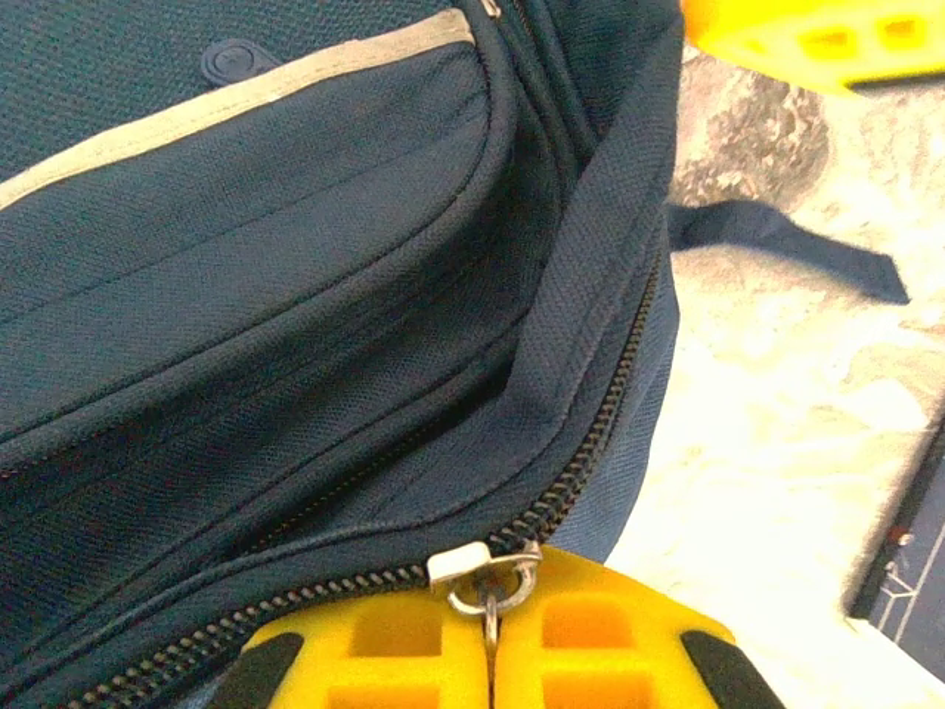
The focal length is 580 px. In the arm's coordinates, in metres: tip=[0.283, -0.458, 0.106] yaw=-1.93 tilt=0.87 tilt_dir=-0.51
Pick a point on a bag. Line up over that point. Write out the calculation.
Bag: pixel (340, 302)
Where the gripper would land: (439, 589)
Error right in the picture ≈ -0.029 m
Error up in the picture ≈ 0.052 m
Picture right, in the arm's axes = (cos(yaw), sin(yaw)) = (cos(-1.93), sin(-1.93)) = (-0.352, -0.936)
Picture up, in the arm's axes = (-sin(yaw), cos(yaw)) = (0.936, -0.352)
Move = error right × picture right + error up × picture up = -0.029 × (-0.352, -0.936) + 0.052 × (0.936, -0.352) = (0.059, 0.009) m
Goal = tip + move = (0.283, -0.458) + (0.059, 0.009) = (0.342, -0.449) m
Distance to move = √(0.059² + 0.009²) = 0.060 m
Lined up before the move (within 0.02 m)? 0.060 ≥ 0.02, so no
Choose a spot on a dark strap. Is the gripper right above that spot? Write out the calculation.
Dark strap: pixel (740, 222)
Where the gripper would land: (439, 589)
Error right in the picture ≈ 0.112 m
Error up in the picture ≈ 0.132 m
Picture right, in the arm's axes = (cos(yaw), sin(yaw)) = (cos(-1.93), sin(-1.93)) = (-0.352, -0.936)
Picture up, in the arm's axes = (-sin(yaw), cos(yaw)) = (0.936, -0.352)
Move = error right × picture right + error up × picture up = 0.112 × (-0.352, -0.936) + 0.132 × (0.936, -0.352) = (0.084, -0.151) m
Goal = tip + move = (0.283, -0.458) + (0.084, -0.151) = (0.367, -0.609) m
Distance to move = √(0.084² + (-0.151)²) = 0.173 m
Lined up (within 0.02 m)? 0.173 ≥ 0.02, so no
